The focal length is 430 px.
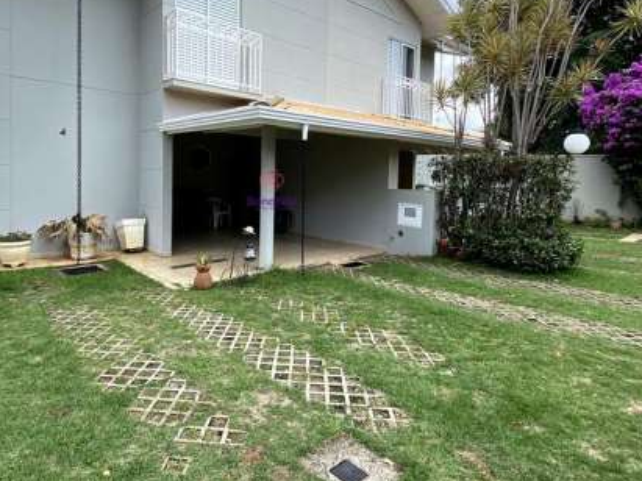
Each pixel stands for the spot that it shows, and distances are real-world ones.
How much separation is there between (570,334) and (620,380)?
1.12 meters

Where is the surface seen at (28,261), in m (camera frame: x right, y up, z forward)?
(-5.58, -0.39, 7.65)

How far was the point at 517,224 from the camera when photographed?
28.8 ft

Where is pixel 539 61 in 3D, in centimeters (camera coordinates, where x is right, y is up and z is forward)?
(431, 363, 871)

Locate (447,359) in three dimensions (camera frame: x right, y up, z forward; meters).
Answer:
(1.20, -1.12, 4.53)

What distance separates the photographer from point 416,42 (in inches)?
558

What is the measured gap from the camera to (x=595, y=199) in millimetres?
16104

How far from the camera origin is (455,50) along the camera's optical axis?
11502 millimetres

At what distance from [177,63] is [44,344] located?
5.71m

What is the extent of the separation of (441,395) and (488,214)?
6121 millimetres

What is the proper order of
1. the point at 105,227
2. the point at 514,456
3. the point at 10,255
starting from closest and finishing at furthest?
the point at 514,456 < the point at 10,255 < the point at 105,227

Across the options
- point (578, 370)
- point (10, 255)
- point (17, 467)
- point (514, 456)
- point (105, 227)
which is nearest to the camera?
point (17, 467)

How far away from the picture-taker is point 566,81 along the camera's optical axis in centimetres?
845

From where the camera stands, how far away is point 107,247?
8.83m

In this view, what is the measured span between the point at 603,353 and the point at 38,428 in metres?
5.23

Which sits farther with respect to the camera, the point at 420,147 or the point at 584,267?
the point at 420,147

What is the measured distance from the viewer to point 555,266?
8382mm

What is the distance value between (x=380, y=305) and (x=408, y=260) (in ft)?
11.4

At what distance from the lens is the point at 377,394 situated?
3792mm

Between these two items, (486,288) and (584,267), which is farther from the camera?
(584,267)

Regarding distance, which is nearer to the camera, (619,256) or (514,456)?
(514,456)

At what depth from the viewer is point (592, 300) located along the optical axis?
6.91 meters

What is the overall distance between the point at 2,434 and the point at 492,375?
3.94 meters
